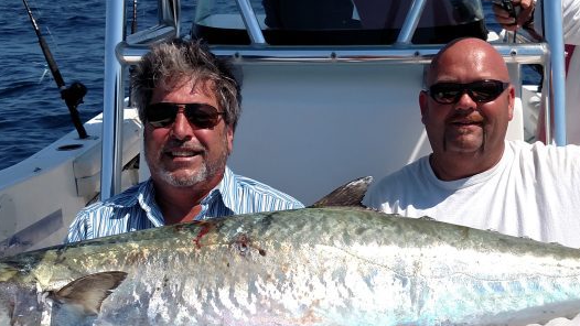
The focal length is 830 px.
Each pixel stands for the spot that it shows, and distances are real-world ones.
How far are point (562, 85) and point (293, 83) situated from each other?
973 millimetres

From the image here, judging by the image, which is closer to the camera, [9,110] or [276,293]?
[276,293]

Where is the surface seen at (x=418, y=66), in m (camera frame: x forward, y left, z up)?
(3.07, -0.48, 0.36)

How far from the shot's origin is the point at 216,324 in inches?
77.9

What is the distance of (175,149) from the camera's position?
242 centimetres

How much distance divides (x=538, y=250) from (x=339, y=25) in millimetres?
1361

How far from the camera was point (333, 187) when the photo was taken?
3.10 metres

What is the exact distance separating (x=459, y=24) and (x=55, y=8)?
20.5m

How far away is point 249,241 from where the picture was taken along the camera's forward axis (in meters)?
2.09

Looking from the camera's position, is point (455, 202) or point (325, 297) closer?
point (325, 297)

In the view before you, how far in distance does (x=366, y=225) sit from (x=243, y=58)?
1.08m

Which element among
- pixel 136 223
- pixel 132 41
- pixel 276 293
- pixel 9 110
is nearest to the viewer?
pixel 276 293

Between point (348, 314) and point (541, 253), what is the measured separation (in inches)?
21.9

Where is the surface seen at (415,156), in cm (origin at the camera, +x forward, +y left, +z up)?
(305, -46, 2)

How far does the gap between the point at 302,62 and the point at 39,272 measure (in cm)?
129

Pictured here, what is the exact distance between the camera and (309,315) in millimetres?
1990

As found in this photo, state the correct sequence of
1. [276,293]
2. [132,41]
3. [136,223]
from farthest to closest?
[132,41] → [136,223] → [276,293]

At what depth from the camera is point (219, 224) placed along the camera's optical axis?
7.03ft

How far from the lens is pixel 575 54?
3357 mm

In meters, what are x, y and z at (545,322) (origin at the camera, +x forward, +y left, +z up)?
(2.11, -0.66, -0.41)

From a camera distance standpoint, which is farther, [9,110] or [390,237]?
[9,110]

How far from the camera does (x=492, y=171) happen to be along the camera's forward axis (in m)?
2.54

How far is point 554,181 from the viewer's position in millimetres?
2495
